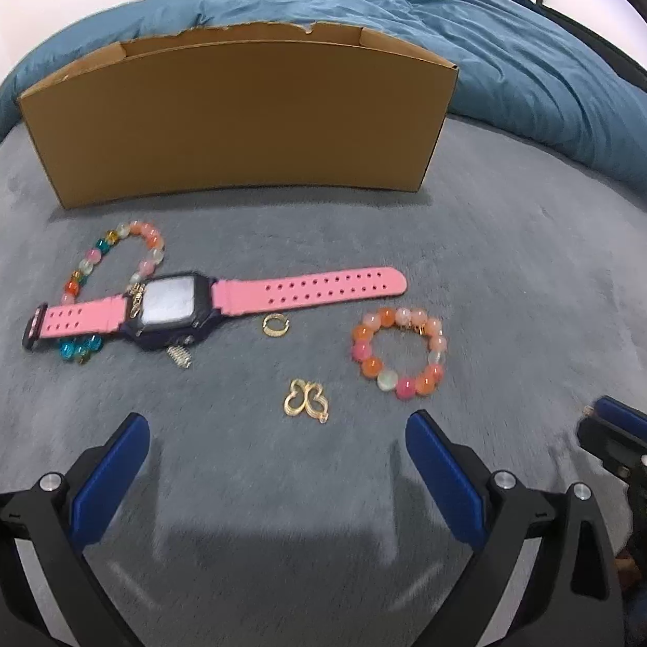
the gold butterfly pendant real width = 2.0 centimeters
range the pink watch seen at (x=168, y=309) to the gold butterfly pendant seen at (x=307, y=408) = 8.3 centimeters
